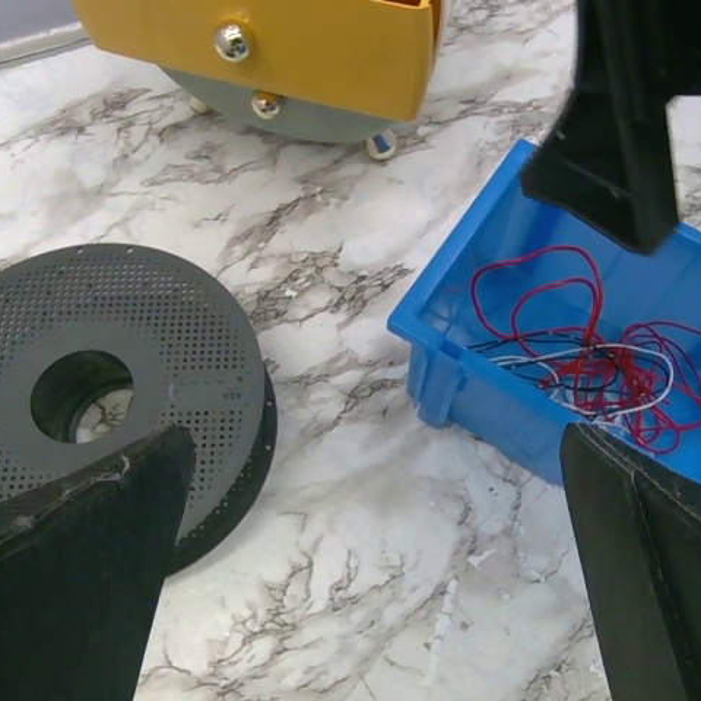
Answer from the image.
<question>What is the lateral distance, with direction, from the gripper tips to the blue bin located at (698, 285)? [inches] Digits only. Count right as positive.</question>
<answer>+7.3</answer>
<question>What is the lateral distance, with direction, from the gripper tips to the black perforated spool? [inches] Digits only. Positive means right.</question>
<answer>-6.7</answer>
<question>How much further along its pointing direction must the tool tip go to reach the level of the black perforated spool? [inches] Digits only.</question>
<answer>6.9</answer>
<question>how much further forward from the gripper tips to the blue bin
[inches] Digits only.</question>
<answer>7.8</answer>
